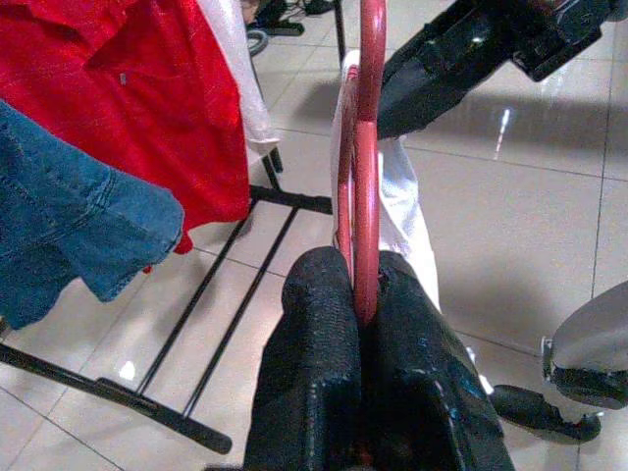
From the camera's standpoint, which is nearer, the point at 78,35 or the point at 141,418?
the point at 78,35

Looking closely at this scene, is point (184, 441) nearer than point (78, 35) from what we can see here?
No

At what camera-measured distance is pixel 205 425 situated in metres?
0.85

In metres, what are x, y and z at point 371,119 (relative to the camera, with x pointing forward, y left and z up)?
(0.072, -0.010, 0.022)

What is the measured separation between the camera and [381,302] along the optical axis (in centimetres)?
7.0

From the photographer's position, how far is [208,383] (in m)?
0.90

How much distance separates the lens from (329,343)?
6.1 centimetres

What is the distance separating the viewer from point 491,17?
0.473ft

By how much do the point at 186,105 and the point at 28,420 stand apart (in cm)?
85.3

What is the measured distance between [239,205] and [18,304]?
1.422ft

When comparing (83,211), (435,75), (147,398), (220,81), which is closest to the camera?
(435,75)

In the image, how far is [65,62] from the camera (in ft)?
1.79

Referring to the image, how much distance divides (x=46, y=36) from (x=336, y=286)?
0.64 meters

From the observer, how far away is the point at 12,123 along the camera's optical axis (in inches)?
16.02

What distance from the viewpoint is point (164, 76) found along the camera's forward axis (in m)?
0.62

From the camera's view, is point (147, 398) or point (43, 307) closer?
point (43, 307)

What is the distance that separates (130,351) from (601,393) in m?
0.97

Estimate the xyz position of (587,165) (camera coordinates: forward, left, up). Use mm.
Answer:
(1012, -690, 190)

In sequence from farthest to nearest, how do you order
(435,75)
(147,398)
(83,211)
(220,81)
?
(147,398) → (220,81) → (83,211) → (435,75)

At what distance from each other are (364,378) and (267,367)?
0.02m

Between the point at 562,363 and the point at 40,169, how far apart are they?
663mm

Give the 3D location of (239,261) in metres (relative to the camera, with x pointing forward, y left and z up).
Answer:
(1.081, 0.211, -0.061)

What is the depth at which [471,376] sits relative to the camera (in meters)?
0.06
